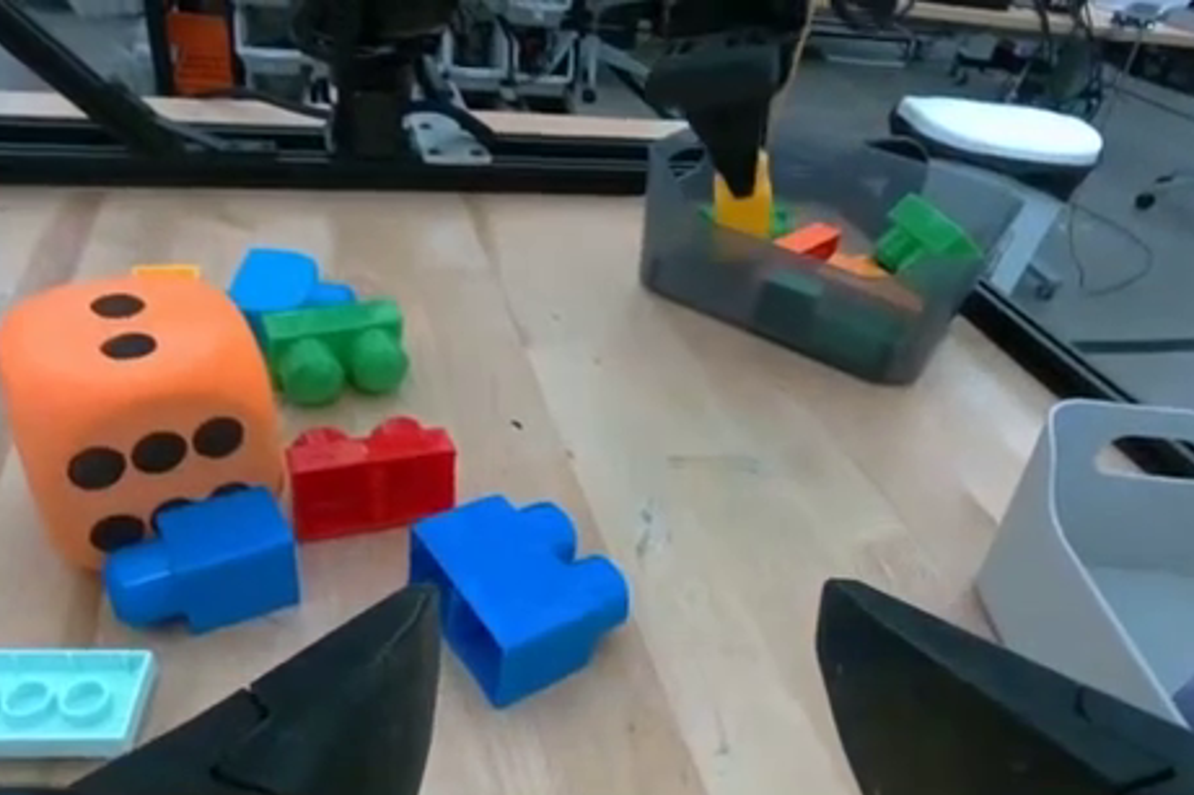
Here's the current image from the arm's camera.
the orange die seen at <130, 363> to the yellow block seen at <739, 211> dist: 33.8 cm.
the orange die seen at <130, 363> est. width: 7.8 cm.
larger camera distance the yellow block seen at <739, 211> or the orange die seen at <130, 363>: The yellow block.
